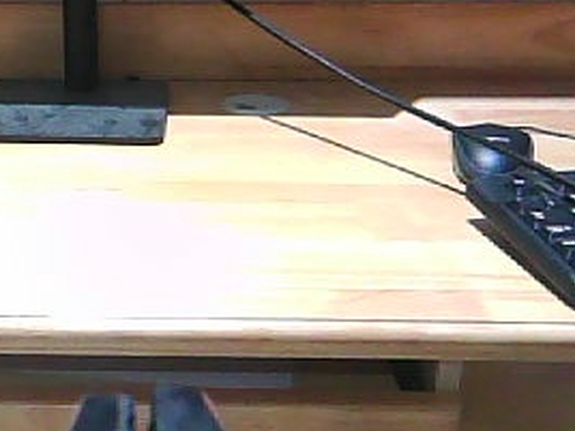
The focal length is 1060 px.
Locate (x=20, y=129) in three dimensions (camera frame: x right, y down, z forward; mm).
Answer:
(-234, -76, 918)

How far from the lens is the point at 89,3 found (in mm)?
1002

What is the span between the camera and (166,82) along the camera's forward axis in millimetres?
1068

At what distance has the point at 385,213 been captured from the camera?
2.607 ft

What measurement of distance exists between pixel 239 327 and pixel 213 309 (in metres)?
0.023

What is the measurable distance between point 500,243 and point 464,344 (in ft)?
0.419

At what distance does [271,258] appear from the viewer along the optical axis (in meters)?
0.715

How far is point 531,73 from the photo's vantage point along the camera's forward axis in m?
1.146

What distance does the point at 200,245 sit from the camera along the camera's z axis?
726mm

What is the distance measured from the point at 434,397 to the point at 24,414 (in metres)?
0.256

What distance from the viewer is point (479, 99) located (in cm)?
106.7

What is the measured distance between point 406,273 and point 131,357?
7.31 inches

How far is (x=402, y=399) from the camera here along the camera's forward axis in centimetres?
68.3

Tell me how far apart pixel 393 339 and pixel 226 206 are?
0.660 feet

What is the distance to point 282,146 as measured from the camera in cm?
92.4

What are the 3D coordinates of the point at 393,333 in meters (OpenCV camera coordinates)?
(0.062, 0.069, 0.641)

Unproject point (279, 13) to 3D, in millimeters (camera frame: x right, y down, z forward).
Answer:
(-7, -207, 1096)
